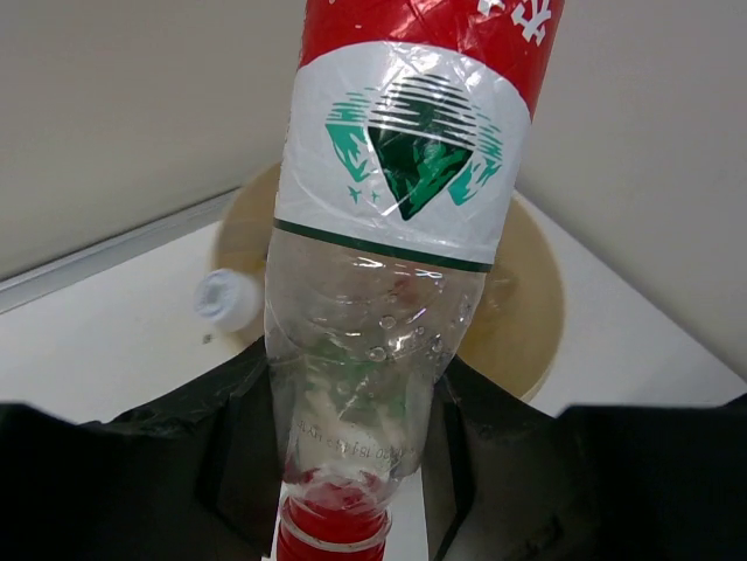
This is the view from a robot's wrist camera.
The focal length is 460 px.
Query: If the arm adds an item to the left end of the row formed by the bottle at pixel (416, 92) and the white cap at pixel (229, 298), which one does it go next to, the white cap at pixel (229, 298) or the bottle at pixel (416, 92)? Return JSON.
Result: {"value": "the white cap"}
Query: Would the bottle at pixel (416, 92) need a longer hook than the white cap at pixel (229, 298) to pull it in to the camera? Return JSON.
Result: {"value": "no"}
